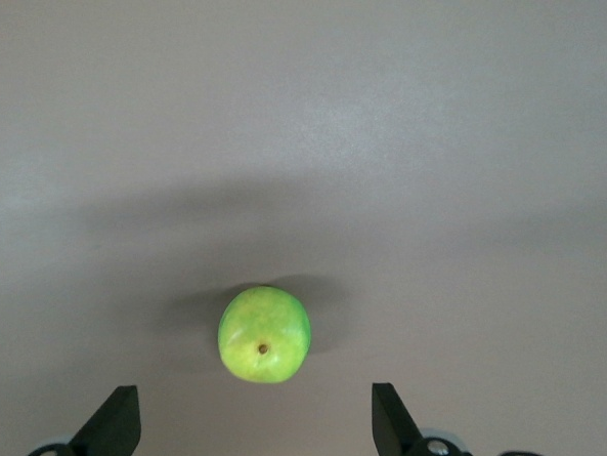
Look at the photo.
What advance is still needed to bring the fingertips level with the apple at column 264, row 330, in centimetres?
16 cm
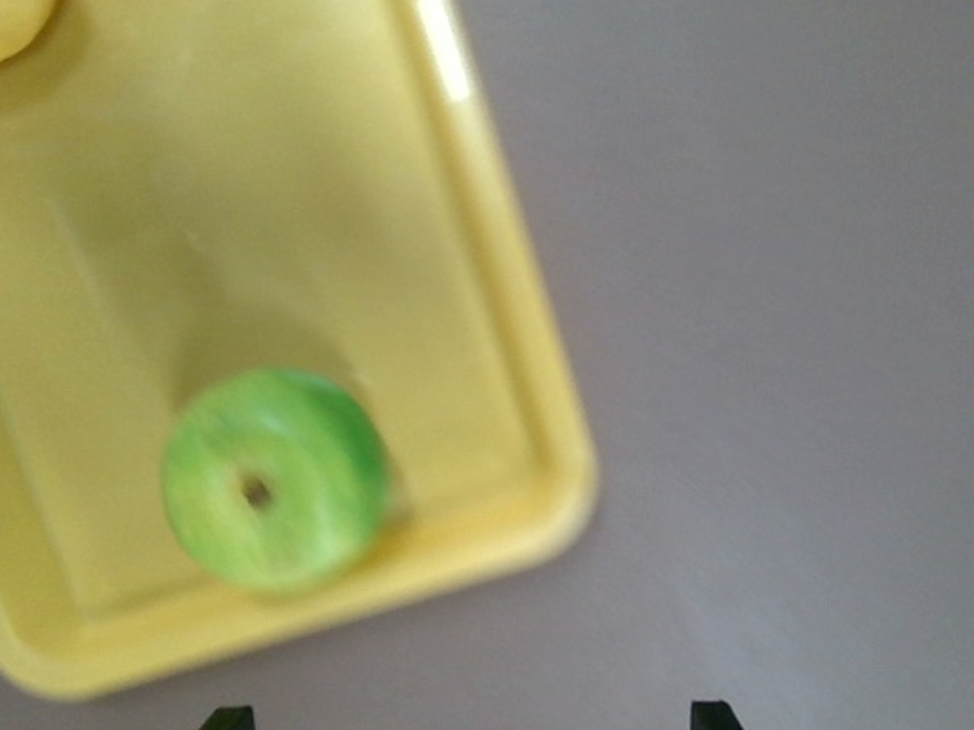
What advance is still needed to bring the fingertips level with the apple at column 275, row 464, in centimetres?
9 cm
